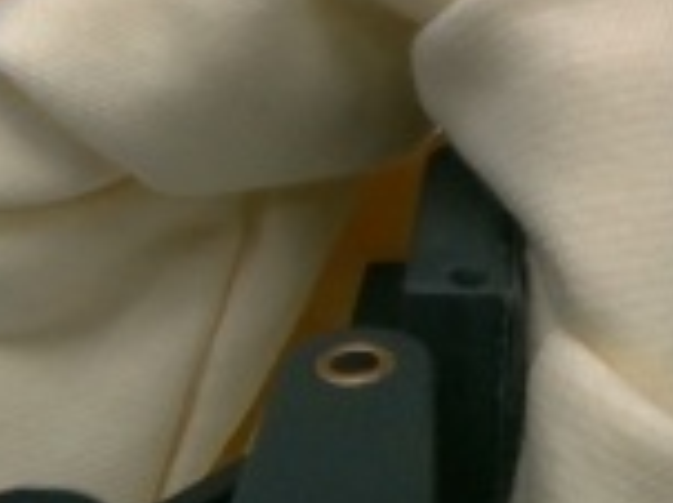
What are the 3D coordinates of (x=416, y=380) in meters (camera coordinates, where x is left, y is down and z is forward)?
(-0.006, 0.009, 0.070)

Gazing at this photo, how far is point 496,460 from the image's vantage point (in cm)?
7.9

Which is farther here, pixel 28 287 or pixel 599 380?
pixel 28 287

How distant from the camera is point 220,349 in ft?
0.429

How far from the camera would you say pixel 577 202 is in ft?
0.264

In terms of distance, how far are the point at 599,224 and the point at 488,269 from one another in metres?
0.010

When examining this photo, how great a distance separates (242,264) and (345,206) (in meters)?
0.015

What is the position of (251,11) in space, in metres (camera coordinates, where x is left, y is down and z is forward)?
(0.008, -0.024, 0.098)

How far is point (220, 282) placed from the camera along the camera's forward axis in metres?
0.129

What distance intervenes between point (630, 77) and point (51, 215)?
0.218ft

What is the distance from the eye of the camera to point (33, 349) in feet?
0.406

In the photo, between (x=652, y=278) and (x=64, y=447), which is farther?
(x=64, y=447)

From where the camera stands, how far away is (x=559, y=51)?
0.080 metres

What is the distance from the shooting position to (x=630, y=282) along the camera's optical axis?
0.079 meters

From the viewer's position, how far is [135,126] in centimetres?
10.1

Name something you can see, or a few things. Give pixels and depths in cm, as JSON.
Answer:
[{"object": "cloth", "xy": [599, 135], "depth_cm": 8.0}]

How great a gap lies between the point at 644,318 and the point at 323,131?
0.150 ft

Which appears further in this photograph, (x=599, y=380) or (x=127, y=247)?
(x=127, y=247)
